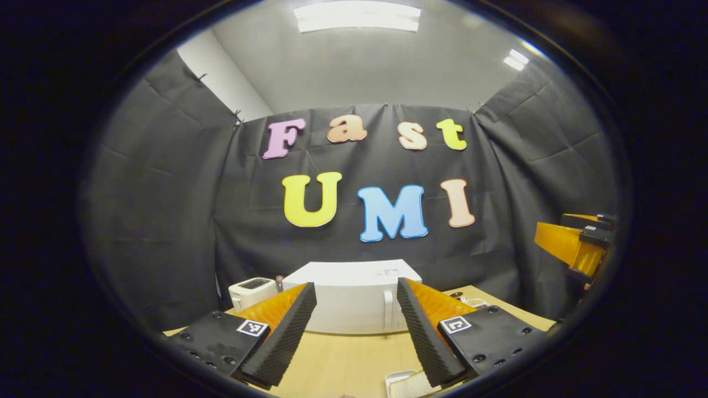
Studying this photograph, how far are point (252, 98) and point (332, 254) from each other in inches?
104.50

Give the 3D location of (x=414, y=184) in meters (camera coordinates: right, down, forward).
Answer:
(0.339, -0.115, 0.951)

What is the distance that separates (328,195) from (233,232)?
0.646m

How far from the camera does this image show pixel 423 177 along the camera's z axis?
95.9 centimetres

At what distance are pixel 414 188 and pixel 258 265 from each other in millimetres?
1019

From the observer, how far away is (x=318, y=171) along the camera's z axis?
3.310 feet

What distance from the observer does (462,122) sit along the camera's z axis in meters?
1.068

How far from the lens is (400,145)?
1015mm

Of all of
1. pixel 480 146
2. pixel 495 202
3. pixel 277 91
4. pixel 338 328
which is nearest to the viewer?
pixel 338 328

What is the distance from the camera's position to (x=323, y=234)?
907mm

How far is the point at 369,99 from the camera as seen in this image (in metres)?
2.302

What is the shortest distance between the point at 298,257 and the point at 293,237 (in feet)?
0.422

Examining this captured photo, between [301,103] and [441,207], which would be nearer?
[441,207]

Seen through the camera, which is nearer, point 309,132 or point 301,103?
point 309,132

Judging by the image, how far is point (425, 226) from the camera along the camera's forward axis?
2.916 feet

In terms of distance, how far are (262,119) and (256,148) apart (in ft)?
1.167

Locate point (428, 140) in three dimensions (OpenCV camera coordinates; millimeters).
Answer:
(489, -463, 1021)

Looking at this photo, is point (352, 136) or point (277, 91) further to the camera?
point (277, 91)

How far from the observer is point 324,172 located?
3.300ft

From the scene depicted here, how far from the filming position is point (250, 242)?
0.878 meters

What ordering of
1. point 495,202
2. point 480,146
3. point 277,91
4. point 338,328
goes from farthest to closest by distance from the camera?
point 277,91
point 480,146
point 495,202
point 338,328

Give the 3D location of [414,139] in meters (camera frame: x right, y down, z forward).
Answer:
(0.381, -0.460, 1.020)

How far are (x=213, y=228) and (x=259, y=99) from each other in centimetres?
242.6
